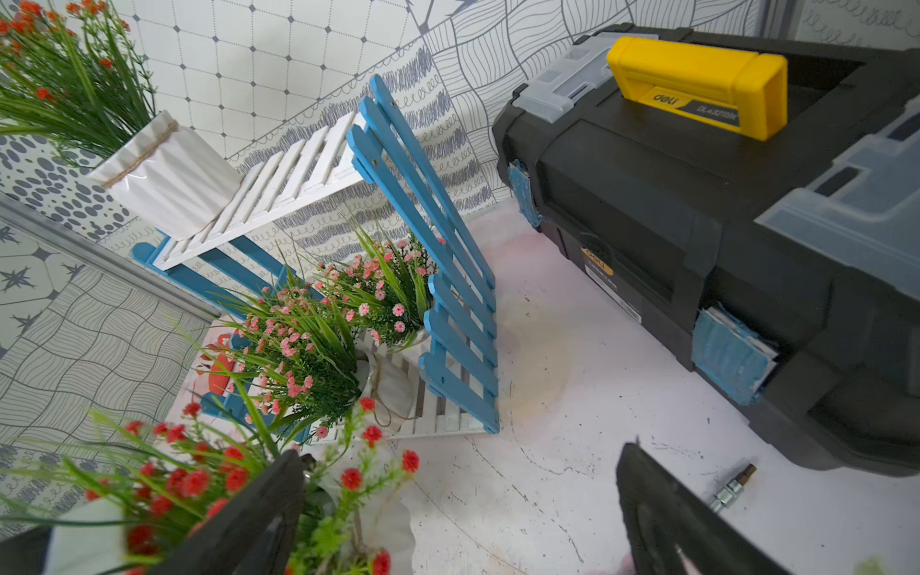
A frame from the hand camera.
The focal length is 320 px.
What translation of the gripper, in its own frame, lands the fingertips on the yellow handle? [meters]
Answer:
Right: 0.160 metres, up: 0.104 metres, forward: 0.188 metres.
